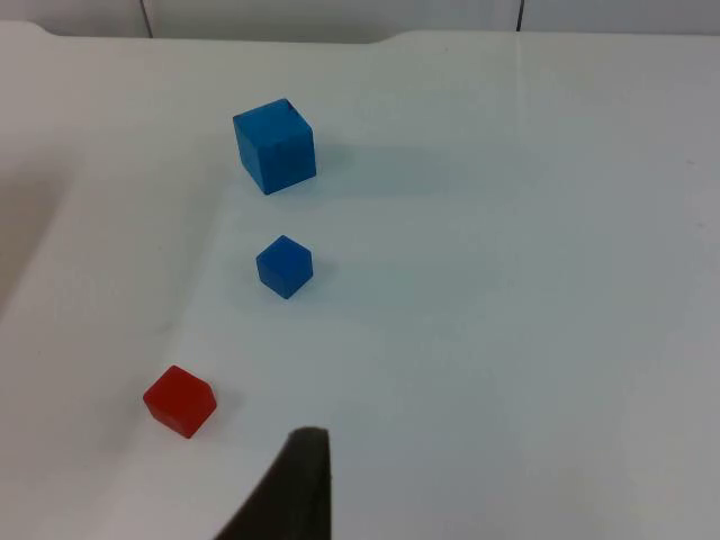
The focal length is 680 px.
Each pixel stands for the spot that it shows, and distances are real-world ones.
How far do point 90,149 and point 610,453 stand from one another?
490 mm

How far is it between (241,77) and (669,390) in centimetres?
48.3

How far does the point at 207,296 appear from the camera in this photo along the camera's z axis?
50.0 centimetres

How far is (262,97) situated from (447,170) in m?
0.20

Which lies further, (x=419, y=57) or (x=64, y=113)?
(x=419, y=57)

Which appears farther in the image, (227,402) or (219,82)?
(219,82)

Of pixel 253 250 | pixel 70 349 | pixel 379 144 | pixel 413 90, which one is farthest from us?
pixel 413 90

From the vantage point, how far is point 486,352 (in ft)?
1.51

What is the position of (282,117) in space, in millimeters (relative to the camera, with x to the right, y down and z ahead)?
(-61, -138, 552)

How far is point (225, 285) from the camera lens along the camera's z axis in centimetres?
50.7

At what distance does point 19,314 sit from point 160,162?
7.10 inches

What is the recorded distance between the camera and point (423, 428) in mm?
427

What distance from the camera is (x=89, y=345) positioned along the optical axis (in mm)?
475

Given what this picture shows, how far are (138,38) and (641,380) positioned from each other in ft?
1.97

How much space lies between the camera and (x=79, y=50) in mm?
720

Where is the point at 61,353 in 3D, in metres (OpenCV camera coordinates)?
(-0.203, 0.044, 0.471)

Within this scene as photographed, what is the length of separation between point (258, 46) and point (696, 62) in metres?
0.44

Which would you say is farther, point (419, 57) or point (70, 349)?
point (419, 57)

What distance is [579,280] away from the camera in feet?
1.64

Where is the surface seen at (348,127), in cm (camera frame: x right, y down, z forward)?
(-1.0, -14.8, 62.6)

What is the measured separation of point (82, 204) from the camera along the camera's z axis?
56.7 centimetres

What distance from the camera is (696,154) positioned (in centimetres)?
58.8

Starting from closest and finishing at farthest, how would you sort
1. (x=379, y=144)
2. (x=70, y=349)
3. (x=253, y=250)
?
1. (x=70, y=349)
2. (x=253, y=250)
3. (x=379, y=144)
